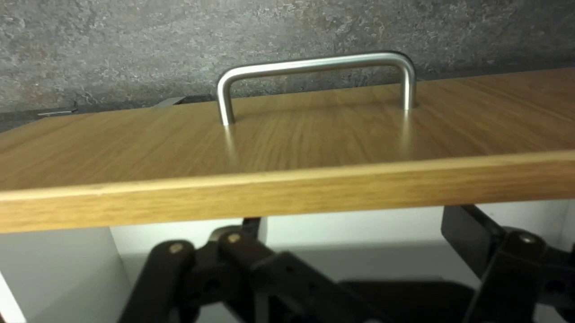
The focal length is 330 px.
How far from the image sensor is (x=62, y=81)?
3.192ft

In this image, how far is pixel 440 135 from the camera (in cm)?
13.9

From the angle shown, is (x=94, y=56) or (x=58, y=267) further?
(x=94, y=56)

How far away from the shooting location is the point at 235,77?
0.18 metres

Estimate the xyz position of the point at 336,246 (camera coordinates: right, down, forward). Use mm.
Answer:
(41, 72, 280)

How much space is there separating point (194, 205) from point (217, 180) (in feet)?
0.05

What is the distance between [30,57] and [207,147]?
3.617ft

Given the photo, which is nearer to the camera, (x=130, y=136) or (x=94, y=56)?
(x=130, y=136)

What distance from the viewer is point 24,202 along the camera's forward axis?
0.13 metres

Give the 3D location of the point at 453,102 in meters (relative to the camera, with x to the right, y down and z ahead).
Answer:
(0.092, -0.033, 0.184)

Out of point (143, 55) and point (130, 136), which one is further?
point (143, 55)

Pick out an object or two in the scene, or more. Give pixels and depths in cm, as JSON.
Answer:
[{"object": "pulled-out drawer", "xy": [288, 194], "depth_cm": 12.3}]

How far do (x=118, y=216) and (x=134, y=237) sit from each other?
0.18 meters

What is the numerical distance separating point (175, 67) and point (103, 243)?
76.0 cm

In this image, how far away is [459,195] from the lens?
11.8cm

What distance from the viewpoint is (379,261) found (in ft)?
0.92

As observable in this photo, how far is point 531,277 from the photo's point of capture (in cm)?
8.8

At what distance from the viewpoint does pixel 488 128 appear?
140 mm
